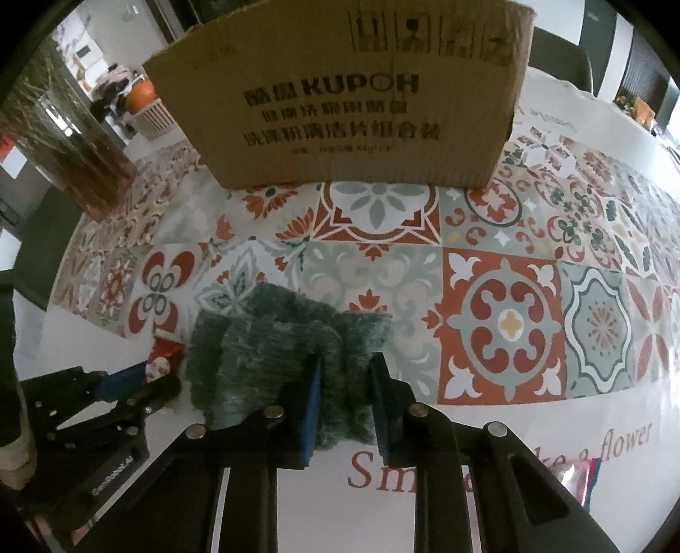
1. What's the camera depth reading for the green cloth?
137mm
